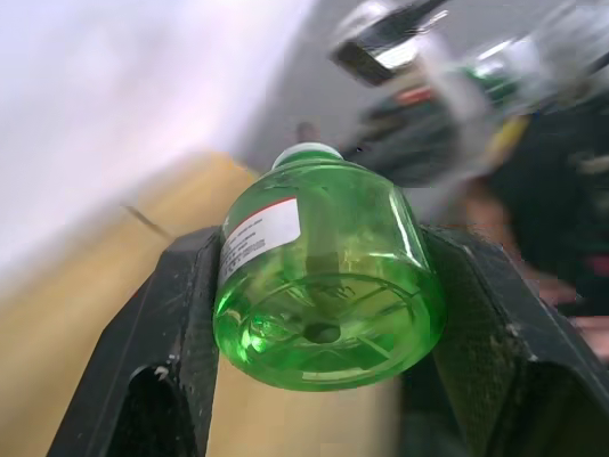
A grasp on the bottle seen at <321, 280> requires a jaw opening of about 3.8 cm.
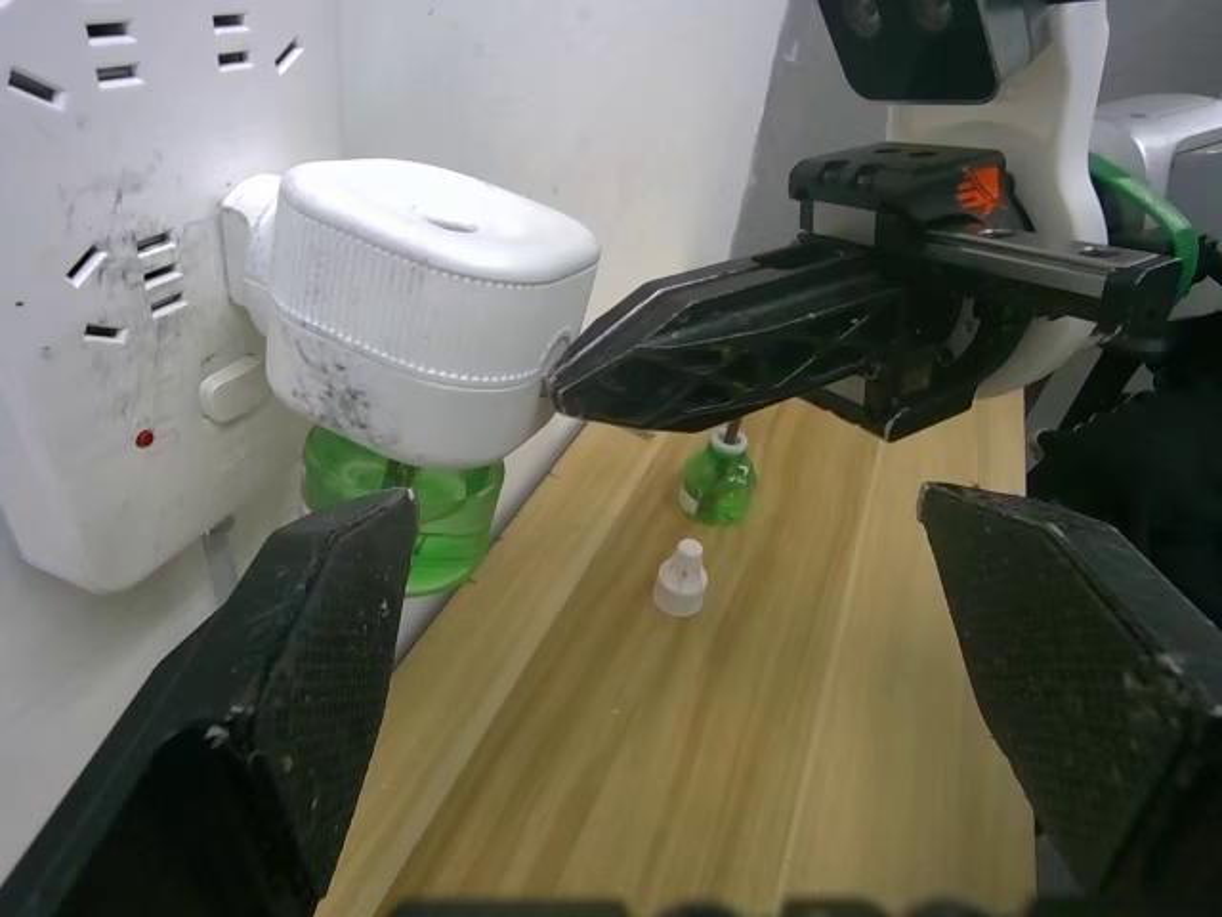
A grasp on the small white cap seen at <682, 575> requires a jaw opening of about 2.6 cm.
